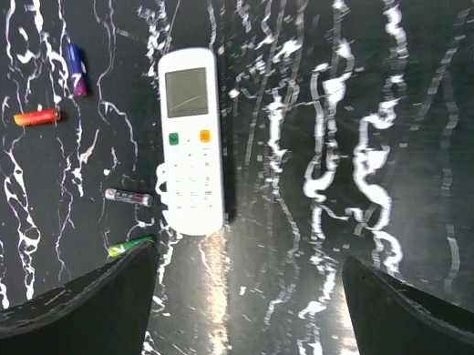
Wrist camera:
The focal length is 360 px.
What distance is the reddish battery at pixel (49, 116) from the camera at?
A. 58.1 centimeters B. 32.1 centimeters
B.

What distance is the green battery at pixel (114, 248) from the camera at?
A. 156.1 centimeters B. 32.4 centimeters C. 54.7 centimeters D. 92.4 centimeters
B.

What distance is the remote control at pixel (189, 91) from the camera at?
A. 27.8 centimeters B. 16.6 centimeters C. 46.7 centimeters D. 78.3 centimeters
A.

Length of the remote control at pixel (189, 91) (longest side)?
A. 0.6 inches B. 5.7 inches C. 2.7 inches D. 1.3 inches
B.

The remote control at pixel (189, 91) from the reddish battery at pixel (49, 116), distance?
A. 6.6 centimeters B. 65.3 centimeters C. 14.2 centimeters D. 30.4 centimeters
C.

